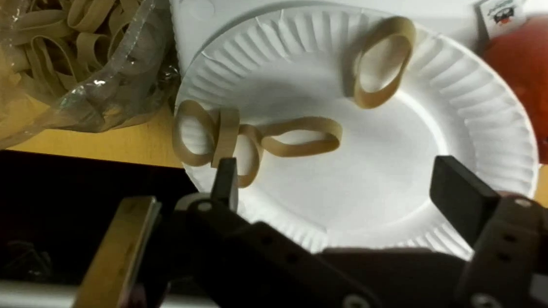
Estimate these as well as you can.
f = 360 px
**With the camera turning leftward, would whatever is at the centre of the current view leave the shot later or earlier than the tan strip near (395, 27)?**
Later

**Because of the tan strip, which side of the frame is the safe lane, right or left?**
Left

